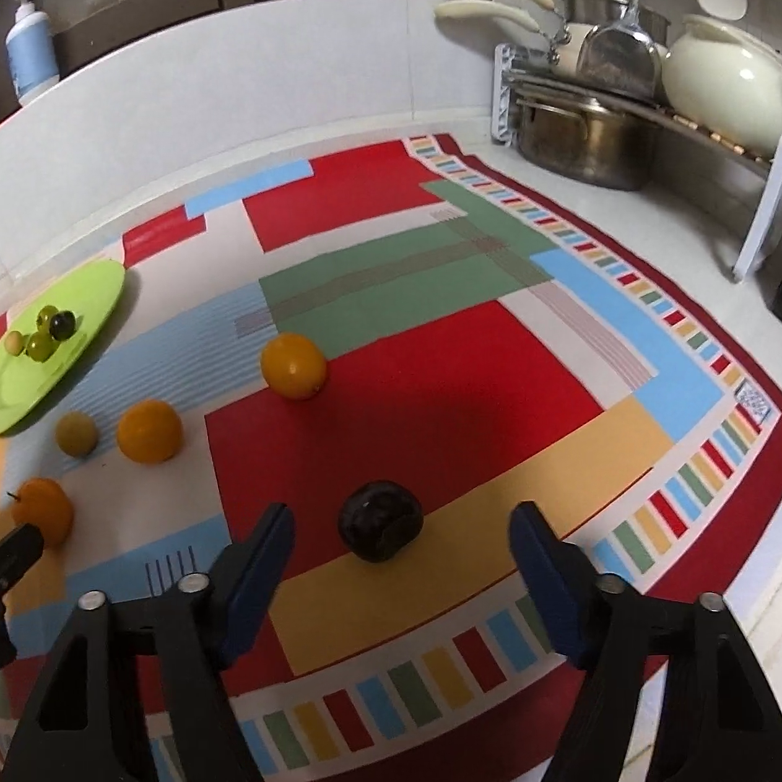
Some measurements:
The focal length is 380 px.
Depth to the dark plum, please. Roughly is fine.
5 inches
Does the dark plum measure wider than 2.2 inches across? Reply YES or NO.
NO
